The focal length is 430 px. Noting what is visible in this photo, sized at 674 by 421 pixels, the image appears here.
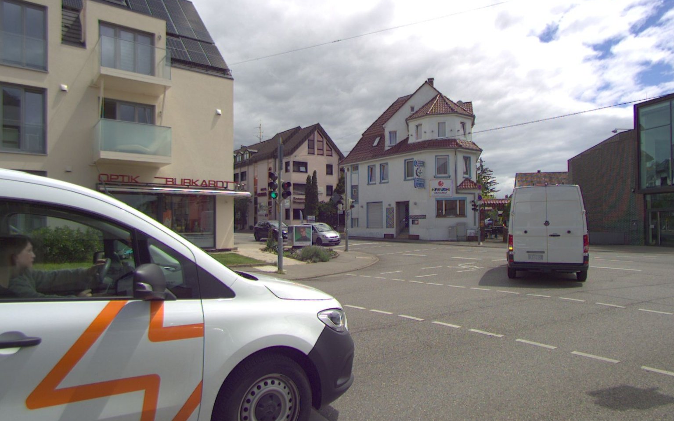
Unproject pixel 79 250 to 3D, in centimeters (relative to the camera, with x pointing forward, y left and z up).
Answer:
(224, 136, -20)

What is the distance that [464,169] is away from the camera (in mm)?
37090

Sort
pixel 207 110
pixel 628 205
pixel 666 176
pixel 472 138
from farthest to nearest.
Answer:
pixel 472 138, pixel 628 205, pixel 666 176, pixel 207 110

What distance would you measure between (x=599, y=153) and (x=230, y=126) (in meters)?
29.8

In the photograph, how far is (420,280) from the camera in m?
11.6

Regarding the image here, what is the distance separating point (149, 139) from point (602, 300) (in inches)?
566

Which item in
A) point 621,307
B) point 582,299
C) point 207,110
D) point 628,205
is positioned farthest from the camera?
point 628,205

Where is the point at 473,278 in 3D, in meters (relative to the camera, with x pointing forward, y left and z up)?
(11.90, -3.72, -1.80)

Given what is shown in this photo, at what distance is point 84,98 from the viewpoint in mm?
15405

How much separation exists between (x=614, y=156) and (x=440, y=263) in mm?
25074

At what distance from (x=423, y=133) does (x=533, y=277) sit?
26.4m

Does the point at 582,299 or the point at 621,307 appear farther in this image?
the point at 582,299

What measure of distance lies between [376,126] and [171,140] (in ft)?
92.7

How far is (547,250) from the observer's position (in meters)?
11.1

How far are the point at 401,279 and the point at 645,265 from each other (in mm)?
9085

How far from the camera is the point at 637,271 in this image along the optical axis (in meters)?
12.9

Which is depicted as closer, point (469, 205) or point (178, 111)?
point (178, 111)

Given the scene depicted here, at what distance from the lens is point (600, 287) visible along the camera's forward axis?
9.98 meters

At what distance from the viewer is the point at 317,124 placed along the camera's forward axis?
59.1 m

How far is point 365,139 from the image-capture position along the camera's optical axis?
4328cm

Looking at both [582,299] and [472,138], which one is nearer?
[582,299]

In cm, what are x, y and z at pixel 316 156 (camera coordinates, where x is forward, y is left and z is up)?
(5914, 284, 705)

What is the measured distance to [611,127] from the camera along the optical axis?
1309 inches
